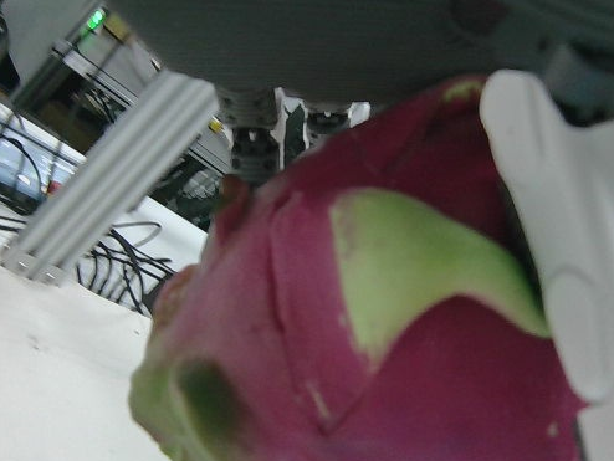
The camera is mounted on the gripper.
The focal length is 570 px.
How far away from the viewer does point (497, 321) sit?
=> It's roughly 90 millimetres from the lens.
how far away is point (379, 359) from point (497, 321)
=> 21 millimetres or so.
Which one is closer up, point (136, 445) or point (306, 57)?
=> Should be point (306, 57).
How far back from the lens is point (367, 169)?
=> Close to 93 millimetres.
I want to know how far point (610, 369) is from the camera.
=> Estimated at 67 millimetres.
how far apart point (610, 369) and point (306, 57)
=> Estimated: 62 millimetres.
depth from camera for point (608, 413)
=> Around 68 millimetres.
Let me know the depth of point (379, 359).
=> It's roughly 84 millimetres from the lens.
